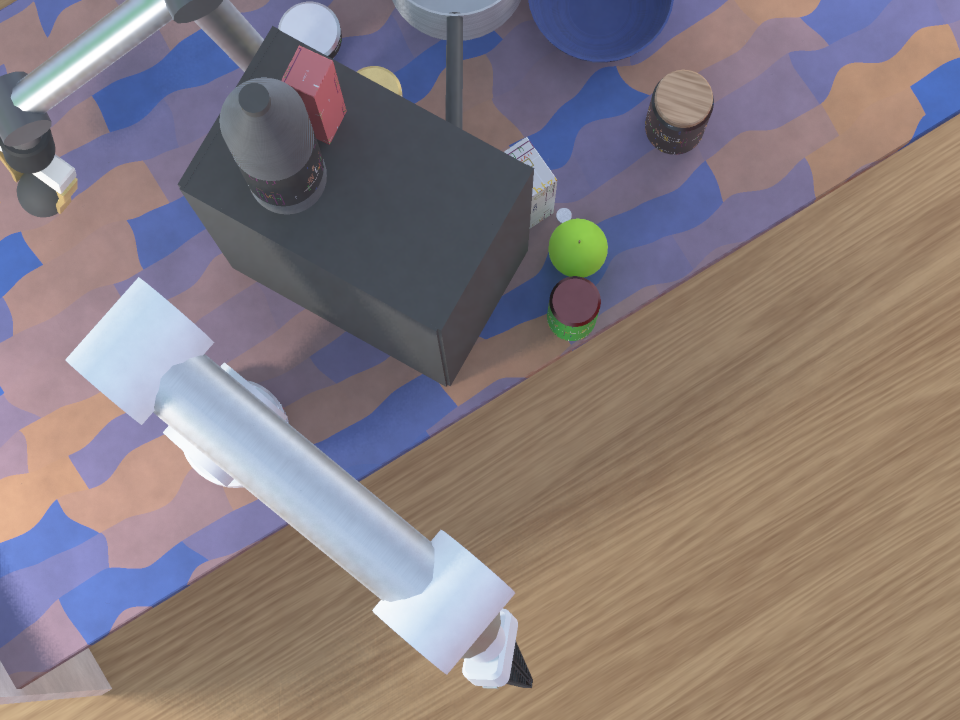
In this photo, of the jar at <679, 112> and the bottle at <274, 145>, the more distant one is the jar.
The depth of the box at <317, 91> is 2.02 m.
The camera's distance to point <544, 326> comes out to 2.63 m.
The camera is separated from the can at <573, 308> by 2.51 m.
